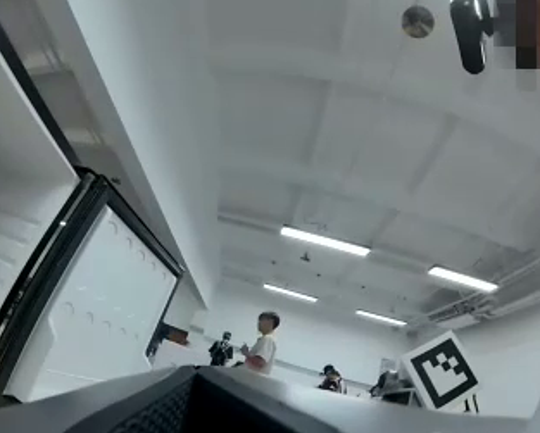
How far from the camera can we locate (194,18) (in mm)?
2111

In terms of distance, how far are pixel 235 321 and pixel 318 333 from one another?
1993 mm

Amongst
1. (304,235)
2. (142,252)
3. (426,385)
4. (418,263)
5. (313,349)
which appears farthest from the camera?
(313,349)

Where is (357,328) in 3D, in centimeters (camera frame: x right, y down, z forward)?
(226.6, 269.9, 621.2)

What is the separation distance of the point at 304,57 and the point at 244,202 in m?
2.539

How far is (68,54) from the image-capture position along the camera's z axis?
108.8cm

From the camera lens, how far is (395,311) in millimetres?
5884

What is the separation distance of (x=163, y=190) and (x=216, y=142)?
4.743 feet

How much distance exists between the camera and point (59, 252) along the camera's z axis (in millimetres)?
337

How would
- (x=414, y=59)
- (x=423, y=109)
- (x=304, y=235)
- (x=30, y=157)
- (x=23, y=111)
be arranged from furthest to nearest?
1. (x=304, y=235)
2. (x=423, y=109)
3. (x=414, y=59)
4. (x=30, y=157)
5. (x=23, y=111)

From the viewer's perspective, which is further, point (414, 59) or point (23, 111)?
point (414, 59)

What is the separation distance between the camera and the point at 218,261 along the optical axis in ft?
18.258

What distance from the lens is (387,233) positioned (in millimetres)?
4246

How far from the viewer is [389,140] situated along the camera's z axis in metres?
3.030

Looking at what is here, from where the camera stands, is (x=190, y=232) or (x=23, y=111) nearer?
(x=23, y=111)

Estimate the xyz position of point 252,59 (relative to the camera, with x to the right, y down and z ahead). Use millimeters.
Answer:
(-117, -1658, 2596)

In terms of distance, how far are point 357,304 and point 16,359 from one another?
6.510 metres

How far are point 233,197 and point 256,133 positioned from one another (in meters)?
1.374

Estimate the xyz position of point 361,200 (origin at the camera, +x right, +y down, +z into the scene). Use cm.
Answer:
(132.6, -23.2, 386.1)

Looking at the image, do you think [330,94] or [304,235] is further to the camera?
[304,235]

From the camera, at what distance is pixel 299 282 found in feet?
19.621

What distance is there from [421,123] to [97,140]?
14.045 ft

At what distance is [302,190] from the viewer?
3.974m
